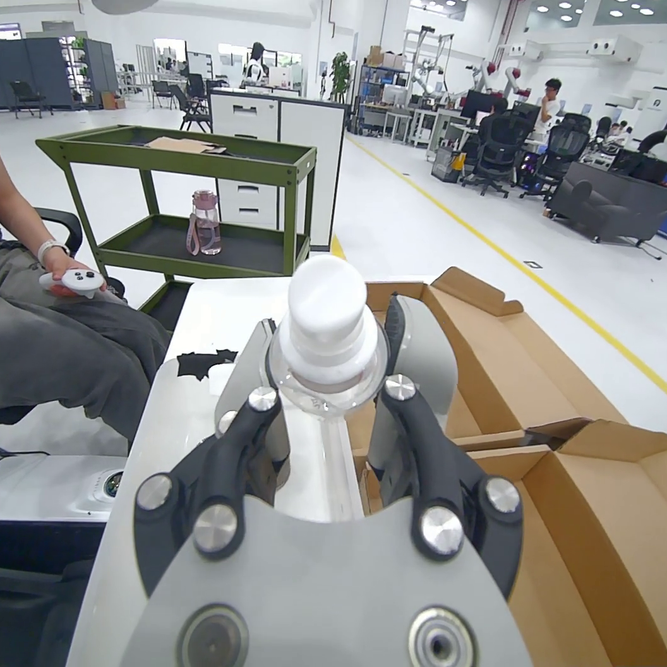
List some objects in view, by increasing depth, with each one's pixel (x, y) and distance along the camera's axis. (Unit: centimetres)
cardboard box: [516, 387]; 41.7 cm
pink water bottle: [203, 236]; 107.9 cm
green utility cart: [155, 243]; 111.4 cm
black office chair: [566, 145]; 359.5 cm
black office chair: [503, 136]; 389.3 cm
black office chair: [196, 90]; 507.5 cm
cardboard box: [110, 102]; 549.3 cm
cardboard box: [376, 57]; 586.2 cm
green potted plant: [341, 66]; 588.5 cm

